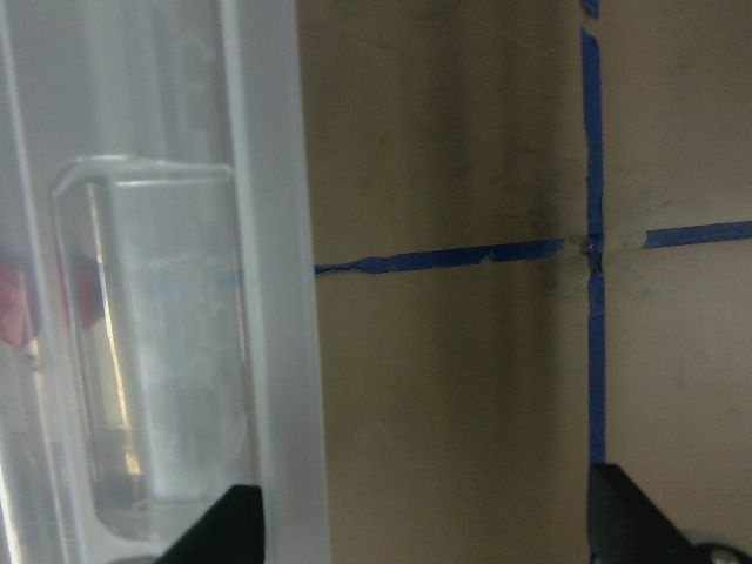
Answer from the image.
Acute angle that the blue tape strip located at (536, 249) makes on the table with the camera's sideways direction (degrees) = 5
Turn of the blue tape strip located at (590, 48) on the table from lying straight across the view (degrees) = 85
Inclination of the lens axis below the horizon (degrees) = 80
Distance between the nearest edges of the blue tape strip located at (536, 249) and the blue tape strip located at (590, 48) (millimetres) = 12
